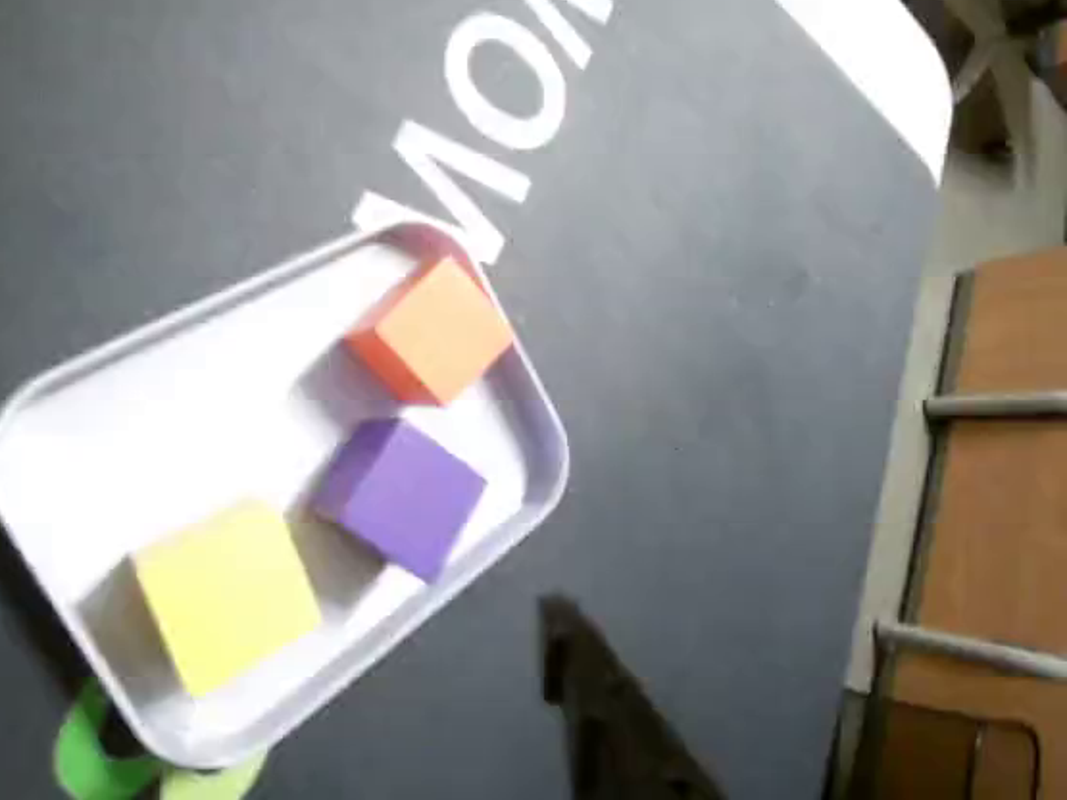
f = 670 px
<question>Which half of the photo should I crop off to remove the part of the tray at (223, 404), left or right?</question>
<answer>Left</answer>
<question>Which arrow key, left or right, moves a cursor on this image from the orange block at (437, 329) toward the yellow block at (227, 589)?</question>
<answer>Left</answer>
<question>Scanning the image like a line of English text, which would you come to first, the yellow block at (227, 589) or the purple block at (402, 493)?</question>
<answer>The yellow block</answer>
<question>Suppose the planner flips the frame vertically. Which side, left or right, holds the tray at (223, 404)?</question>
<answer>Left</answer>
